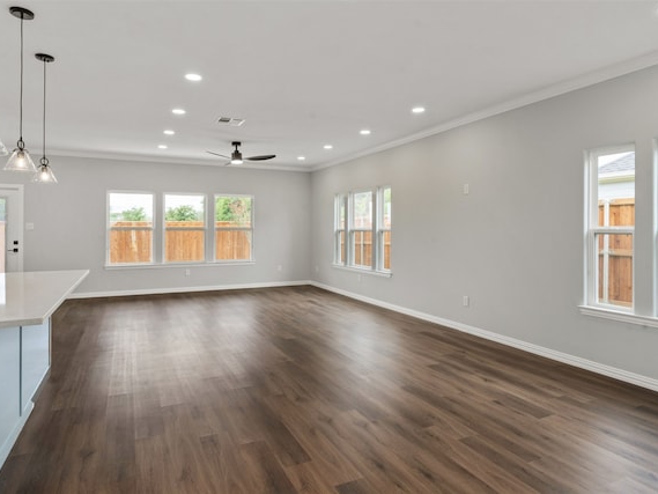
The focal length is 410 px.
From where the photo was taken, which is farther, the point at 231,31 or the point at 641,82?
the point at 641,82

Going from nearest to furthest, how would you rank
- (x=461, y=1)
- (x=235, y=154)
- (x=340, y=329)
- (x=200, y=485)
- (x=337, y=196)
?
(x=200, y=485) → (x=461, y=1) → (x=340, y=329) → (x=235, y=154) → (x=337, y=196)

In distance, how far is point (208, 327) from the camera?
17.9ft

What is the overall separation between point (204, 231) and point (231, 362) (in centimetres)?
511

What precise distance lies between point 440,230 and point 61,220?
6657 mm

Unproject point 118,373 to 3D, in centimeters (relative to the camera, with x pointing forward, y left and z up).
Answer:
(376, 193, -116)

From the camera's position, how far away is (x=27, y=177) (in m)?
7.20

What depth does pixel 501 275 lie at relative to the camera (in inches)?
188

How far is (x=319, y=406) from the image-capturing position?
10.1ft

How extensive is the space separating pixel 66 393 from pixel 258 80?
317 centimetres

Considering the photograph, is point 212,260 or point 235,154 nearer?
point 235,154

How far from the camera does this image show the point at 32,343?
3008mm

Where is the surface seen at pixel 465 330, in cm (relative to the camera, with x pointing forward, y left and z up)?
(526, -172, -105)

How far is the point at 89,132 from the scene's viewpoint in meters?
5.96

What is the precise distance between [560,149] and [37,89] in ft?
17.3

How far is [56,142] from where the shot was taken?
22.0ft

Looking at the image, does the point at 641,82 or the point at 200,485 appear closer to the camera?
the point at 200,485

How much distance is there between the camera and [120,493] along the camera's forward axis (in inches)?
79.7

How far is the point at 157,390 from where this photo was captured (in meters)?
3.36

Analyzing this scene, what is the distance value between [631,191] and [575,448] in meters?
2.35

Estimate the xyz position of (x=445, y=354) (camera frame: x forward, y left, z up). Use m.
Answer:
(4.34, -1.21, -1.12)

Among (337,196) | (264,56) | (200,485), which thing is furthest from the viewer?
(337,196)

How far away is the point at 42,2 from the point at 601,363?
5126 millimetres
